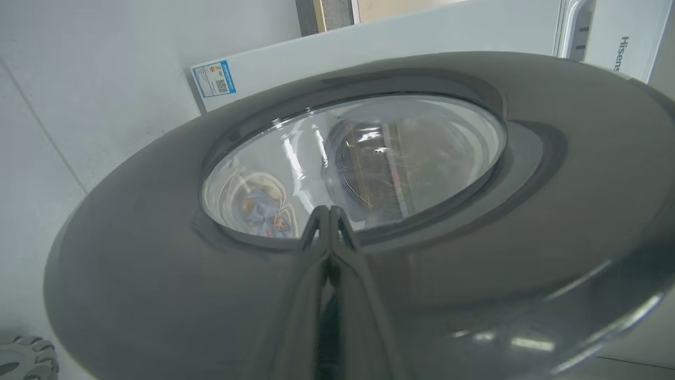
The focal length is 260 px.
How far away from the viewer does the surface at (x=95, y=176) sit in cm? No need to be exact. Don't use digits.
forty-nine centimetres

How far away from the viewer does the surface at (x=127, y=144) sit in cm? No need to be exact. Don't use digits.
fifty-four centimetres

How far away from the viewer does the surface at (x=381, y=48) sit in cm? No need to be exact. Don't use digits.
forty-two centimetres

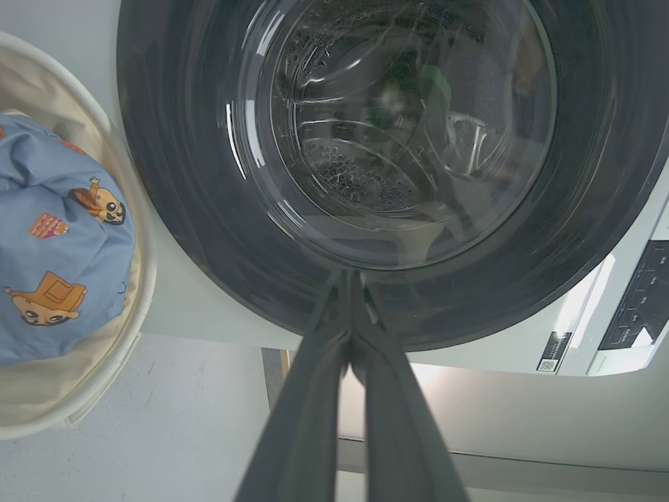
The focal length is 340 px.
How far away from the viewer does the clothes at pixel (x=34, y=238) sit in cm? No need to be exact. Don't use digits.
twenty-five centimetres

How far away from the viewer does the surface at (x=33, y=381) sit in cm? No need to be exact. Don't use digits.
thirty-two centimetres

How far away from the viewer does the surface at (x=8, y=384) sit in cm? No need to be exact. Don't use digits.
thirty centimetres

